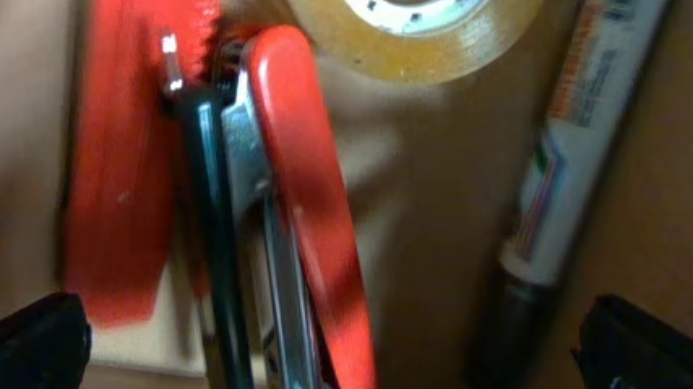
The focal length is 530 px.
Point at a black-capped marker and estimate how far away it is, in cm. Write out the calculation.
Pixel: (594, 107)
Edge pixels: (551, 101), (618, 127)
Apparent size = sqrt((618 - 551)^2 + (127 - 101)^2) = 72 px
Physical size ≈ 1.5 cm
Distance from the camera = focal length * physical size / apparent size = 530 * 1.5 / 72 = 11.0 cm
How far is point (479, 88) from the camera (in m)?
0.128
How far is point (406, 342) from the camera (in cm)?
15.2
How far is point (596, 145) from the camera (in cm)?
11.9
